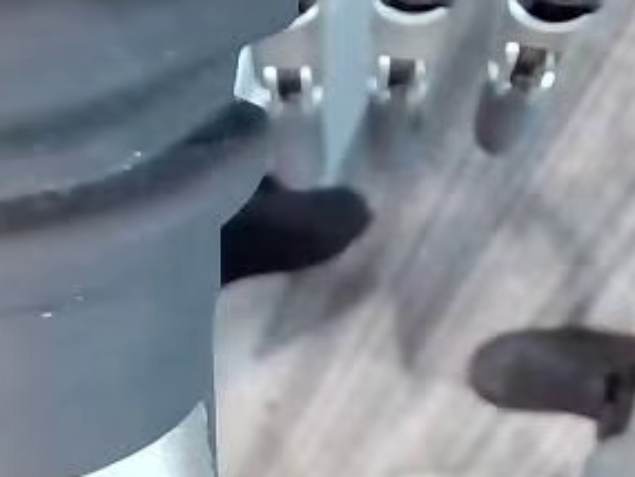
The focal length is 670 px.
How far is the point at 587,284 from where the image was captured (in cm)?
52.7

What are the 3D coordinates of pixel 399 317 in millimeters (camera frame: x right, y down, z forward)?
(74, 71, 606)

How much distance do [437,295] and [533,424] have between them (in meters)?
0.15

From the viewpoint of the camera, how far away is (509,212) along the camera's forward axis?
0.53m

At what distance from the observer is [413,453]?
2.133 ft

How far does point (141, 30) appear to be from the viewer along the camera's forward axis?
4.1 centimetres

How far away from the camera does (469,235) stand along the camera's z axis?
1.796 feet

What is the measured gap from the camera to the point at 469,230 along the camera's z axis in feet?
1.79

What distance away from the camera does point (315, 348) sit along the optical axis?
65.3 centimetres

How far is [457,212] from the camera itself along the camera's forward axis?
0.54 m

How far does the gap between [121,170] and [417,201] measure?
510 millimetres

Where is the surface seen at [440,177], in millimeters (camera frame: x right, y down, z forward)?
(98, -50, 535)

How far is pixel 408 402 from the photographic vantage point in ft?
2.07

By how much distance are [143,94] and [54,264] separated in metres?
0.01

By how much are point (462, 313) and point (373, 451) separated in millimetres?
185

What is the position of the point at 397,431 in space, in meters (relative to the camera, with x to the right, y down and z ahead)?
(0.078, 0.188, 0.649)

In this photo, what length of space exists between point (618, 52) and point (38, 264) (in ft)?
1.59

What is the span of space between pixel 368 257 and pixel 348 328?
0.08 metres
